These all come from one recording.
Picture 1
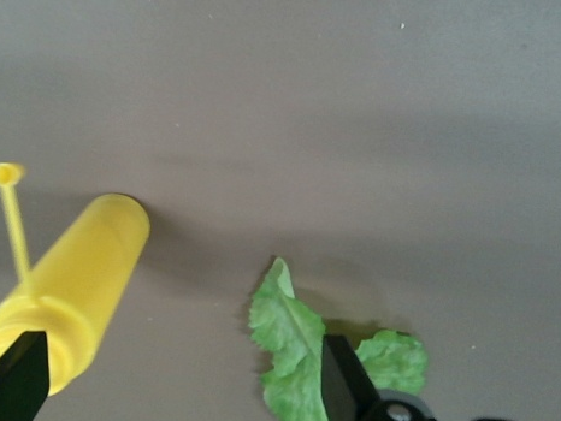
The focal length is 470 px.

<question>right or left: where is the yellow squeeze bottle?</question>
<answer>left</answer>
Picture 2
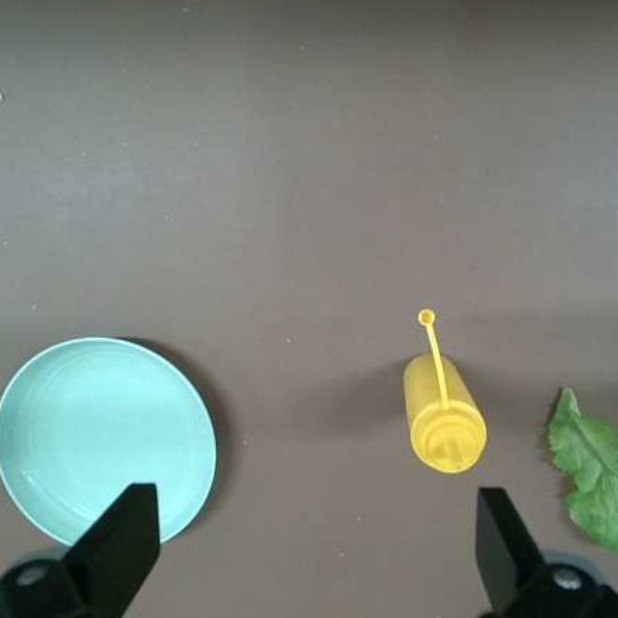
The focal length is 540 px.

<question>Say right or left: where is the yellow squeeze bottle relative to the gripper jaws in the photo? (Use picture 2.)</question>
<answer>right</answer>
